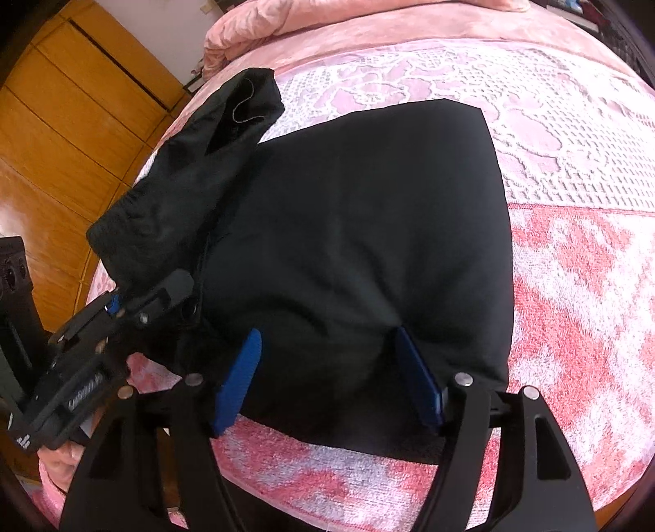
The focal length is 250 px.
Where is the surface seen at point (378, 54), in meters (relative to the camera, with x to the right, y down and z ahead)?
(0.090, -0.400, 0.339)

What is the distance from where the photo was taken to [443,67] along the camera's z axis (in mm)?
263

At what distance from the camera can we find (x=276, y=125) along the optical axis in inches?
13.69

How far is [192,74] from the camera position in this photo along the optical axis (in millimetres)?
1314

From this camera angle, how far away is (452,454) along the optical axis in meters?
0.045

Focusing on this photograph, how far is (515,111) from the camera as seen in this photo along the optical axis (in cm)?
19.2

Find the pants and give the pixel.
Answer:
(368, 228)

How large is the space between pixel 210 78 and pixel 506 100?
4.744ft

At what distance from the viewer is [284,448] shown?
160mm

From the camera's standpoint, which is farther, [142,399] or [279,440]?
[279,440]

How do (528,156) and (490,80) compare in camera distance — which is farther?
(490,80)

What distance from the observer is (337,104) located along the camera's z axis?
1.018 feet

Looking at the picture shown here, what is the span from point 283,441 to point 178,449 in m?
0.148

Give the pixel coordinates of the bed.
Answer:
[573,286]

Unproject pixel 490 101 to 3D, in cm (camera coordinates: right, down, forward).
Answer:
(19.5, -20.5, 21.1)

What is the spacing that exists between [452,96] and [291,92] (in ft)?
0.957

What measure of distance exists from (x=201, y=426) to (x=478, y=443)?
0.075m

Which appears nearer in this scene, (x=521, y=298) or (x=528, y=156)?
(x=521, y=298)

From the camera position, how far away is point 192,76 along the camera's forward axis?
53.24 inches
